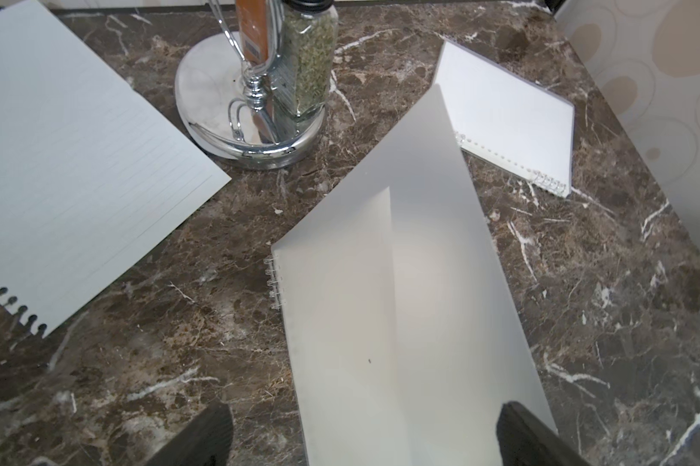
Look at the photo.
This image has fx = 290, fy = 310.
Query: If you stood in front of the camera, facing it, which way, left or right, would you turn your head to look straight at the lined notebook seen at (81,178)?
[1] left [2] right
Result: 2
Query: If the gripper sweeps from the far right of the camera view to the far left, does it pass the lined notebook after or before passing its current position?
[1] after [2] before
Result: 1
